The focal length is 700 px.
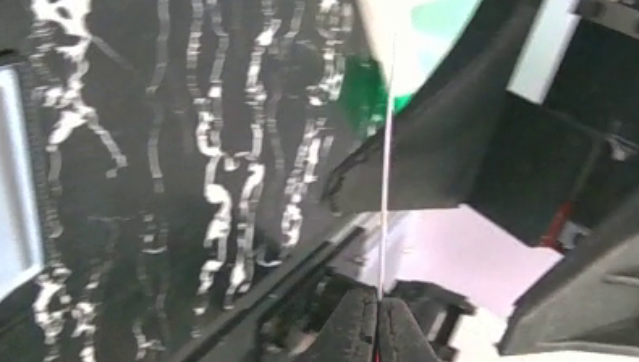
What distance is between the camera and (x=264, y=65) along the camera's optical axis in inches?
18.23

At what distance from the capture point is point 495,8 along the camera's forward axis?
0.837 ft

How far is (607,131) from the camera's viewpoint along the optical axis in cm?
24.0

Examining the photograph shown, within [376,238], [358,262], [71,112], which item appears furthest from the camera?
[376,238]

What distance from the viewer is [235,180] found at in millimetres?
474

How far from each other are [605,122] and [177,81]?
0.232m

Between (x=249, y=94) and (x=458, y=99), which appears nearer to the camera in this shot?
(x=458, y=99)

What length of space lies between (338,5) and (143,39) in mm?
213

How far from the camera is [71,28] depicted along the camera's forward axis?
0.312m

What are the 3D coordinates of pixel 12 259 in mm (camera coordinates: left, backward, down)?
(128, -305, 33)

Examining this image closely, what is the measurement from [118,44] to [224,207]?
0.521ft

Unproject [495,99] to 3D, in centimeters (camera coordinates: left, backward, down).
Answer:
(-6.7, -26.0, -3.1)

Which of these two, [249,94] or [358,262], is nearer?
[249,94]

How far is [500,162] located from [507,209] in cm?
1.9

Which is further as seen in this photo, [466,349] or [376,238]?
[376,238]

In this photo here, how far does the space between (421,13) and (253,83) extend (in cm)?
17.7

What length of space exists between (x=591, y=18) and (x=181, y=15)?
211mm

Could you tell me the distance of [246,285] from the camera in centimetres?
53.9

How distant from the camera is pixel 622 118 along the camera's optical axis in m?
0.237

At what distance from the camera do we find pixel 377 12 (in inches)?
21.08

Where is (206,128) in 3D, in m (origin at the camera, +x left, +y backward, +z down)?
(0.066, -0.426, -0.031)

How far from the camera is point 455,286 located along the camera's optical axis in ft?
3.062

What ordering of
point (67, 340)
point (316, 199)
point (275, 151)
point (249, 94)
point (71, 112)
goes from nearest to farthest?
point (71, 112) → point (67, 340) → point (249, 94) → point (275, 151) → point (316, 199)
